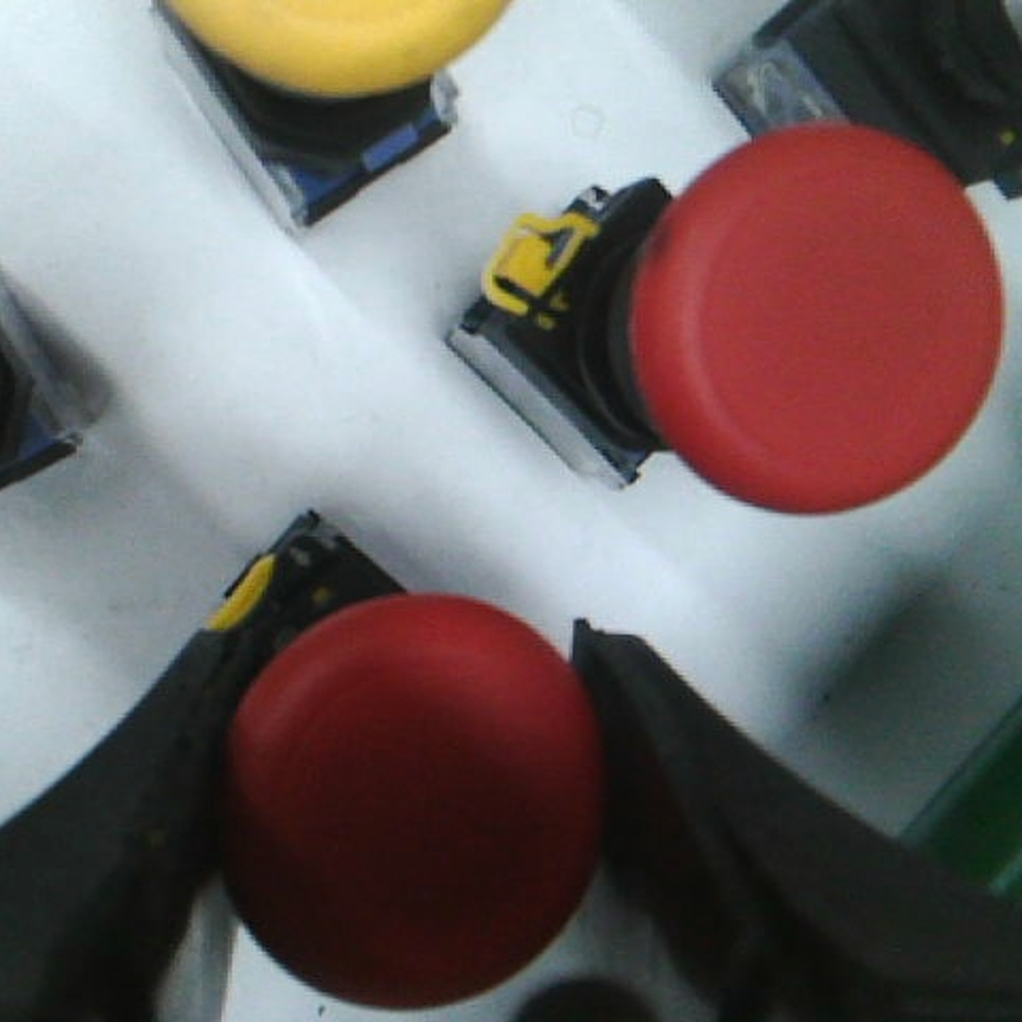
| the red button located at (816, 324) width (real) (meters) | 0.04 |
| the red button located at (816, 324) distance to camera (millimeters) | 101 |
